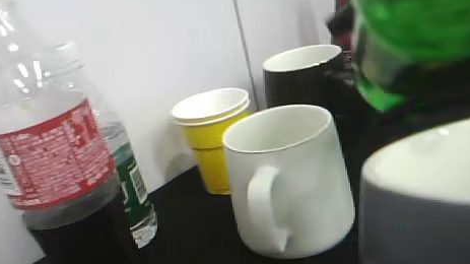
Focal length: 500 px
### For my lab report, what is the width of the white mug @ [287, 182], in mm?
The white mug @ [287, 182]: about 86 mm.

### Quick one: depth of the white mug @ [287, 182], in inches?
Approximately 13.2 in.

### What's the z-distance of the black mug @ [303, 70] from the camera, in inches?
The black mug @ [303, 70] sits about 19.8 in away.

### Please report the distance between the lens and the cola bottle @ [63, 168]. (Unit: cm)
Roughly 26.1 cm from the viewpoint.

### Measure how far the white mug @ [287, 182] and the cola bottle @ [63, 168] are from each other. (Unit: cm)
approx 14.7 cm

